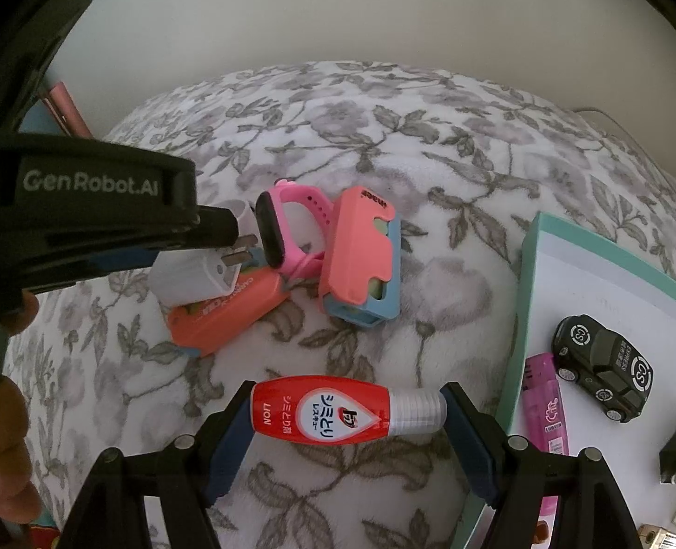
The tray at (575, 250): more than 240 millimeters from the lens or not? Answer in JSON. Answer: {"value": false}
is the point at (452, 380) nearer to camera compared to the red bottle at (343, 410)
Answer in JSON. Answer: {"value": false}
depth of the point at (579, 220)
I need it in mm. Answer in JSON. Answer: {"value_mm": 152}
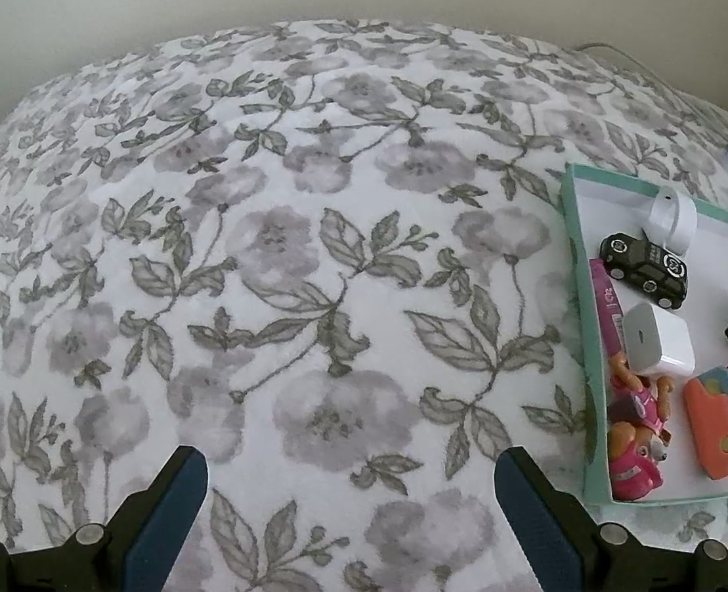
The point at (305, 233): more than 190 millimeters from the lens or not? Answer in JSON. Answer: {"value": true}
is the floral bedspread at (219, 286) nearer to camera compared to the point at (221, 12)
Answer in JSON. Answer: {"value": true}
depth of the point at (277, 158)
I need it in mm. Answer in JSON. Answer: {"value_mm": 316}
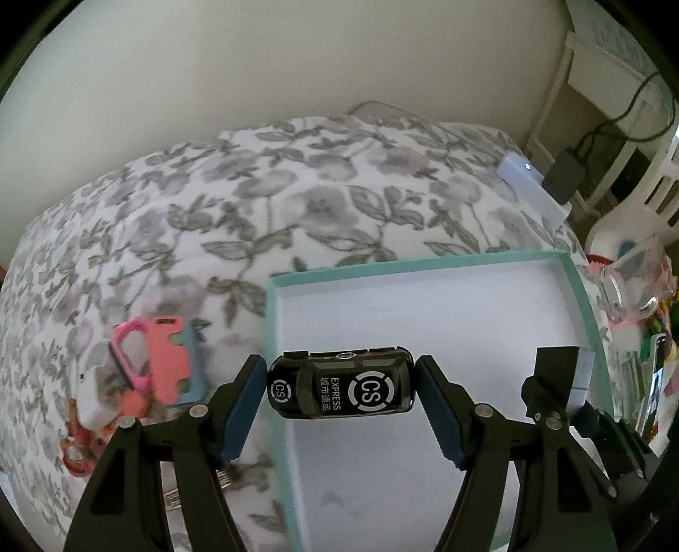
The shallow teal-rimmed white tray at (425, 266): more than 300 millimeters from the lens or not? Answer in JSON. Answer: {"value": false}
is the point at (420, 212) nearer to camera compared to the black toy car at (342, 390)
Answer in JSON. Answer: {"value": false}
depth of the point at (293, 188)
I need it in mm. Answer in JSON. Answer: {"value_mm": 257}
